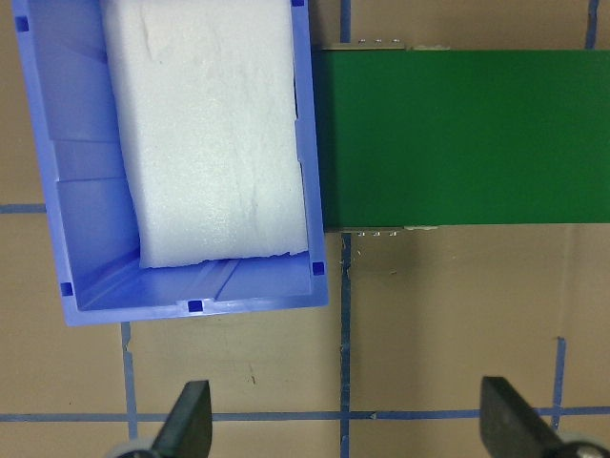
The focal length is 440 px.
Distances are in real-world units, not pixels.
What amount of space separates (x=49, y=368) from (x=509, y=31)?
596 mm

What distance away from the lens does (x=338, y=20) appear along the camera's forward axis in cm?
42.9

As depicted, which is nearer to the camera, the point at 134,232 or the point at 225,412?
the point at 134,232

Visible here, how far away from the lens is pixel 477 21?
0.431m

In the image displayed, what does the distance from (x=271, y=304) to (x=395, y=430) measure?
272 mm

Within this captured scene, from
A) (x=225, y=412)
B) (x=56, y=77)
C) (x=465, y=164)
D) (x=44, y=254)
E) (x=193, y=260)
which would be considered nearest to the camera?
(x=56, y=77)

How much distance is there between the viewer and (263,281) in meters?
0.371

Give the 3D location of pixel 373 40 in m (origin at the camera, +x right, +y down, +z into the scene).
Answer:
(0.064, -0.186, 0.432)

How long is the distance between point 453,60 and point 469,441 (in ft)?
1.342

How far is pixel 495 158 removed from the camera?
15.01 inches

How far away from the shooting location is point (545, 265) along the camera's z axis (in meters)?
0.471

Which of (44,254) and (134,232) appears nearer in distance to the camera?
(134,232)

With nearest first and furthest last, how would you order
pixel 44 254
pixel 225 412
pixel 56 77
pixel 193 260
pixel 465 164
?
1. pixel 56 77
2. pixel 465 164
3. pixel 193 260
4. pixel 44 254
5. pixel 225 412

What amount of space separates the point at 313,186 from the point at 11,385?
1.393 ft

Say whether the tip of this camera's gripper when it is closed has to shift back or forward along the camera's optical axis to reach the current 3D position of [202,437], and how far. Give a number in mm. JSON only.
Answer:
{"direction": "back", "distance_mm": 25}

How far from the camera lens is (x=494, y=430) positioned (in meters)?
0.134

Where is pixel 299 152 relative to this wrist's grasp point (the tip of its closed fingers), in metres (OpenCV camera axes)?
(-0.018, -0.113, 0.154)

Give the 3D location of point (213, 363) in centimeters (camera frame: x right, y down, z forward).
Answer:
(-10.3, 14.5, 48.5)

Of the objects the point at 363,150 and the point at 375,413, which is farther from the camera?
the point at 375,413

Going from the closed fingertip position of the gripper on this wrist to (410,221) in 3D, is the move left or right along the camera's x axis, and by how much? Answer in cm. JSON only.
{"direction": "right", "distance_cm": 7.8}

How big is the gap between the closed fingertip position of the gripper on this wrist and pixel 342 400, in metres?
0.358

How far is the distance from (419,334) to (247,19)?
14.17 inches

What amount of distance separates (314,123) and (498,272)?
28.4 centimetres

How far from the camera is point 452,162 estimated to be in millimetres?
381

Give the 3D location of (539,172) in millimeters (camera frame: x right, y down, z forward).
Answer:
(202, -51, 383)

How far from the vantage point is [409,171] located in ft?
1.252

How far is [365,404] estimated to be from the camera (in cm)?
49.4
